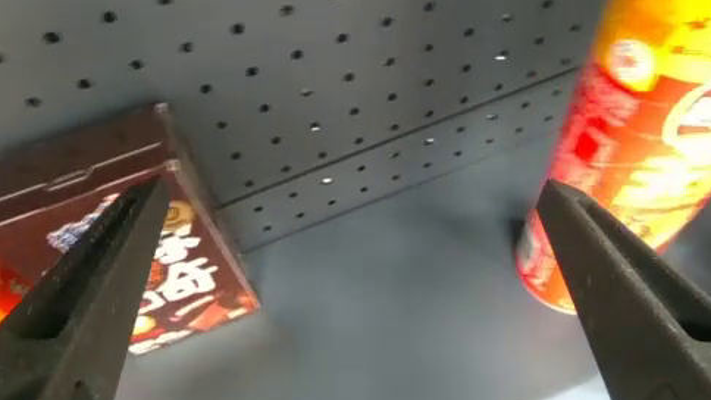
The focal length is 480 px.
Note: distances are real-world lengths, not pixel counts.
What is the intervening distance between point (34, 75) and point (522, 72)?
0.272 meters

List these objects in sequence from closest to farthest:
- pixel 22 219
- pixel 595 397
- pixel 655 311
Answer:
pixel 655 311, pixel 22 219, pixel 595 397

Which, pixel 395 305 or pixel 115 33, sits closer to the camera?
pixel 115 33

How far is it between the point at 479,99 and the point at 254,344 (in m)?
0.215

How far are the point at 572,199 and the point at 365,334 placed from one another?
0.213m

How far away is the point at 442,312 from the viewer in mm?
317

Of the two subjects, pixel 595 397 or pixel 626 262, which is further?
pixel 595 397

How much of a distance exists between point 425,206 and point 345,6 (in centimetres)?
16.2

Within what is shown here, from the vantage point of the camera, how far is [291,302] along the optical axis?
323 mm

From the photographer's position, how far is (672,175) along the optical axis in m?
0.219

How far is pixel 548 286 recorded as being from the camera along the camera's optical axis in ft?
0.982

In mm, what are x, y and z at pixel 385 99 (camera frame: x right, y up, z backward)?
(17, 59, -289)

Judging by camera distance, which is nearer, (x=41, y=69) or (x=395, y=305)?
(x=41, y=69)

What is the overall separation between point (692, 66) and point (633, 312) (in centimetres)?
13.2

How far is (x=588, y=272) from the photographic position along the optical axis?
0.110 meters

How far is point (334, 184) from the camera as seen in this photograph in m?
0.324

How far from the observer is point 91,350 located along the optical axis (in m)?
0.081

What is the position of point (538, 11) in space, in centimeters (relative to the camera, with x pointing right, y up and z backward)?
(10.3, 10.7, -28.6)

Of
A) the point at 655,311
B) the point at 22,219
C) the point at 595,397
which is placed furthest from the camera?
the point at 595,397

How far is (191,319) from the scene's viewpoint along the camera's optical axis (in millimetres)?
291

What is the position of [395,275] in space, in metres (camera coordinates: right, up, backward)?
(0.027, -0.051, -0.331)

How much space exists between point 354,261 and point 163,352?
0.463ft

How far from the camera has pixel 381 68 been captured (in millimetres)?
271
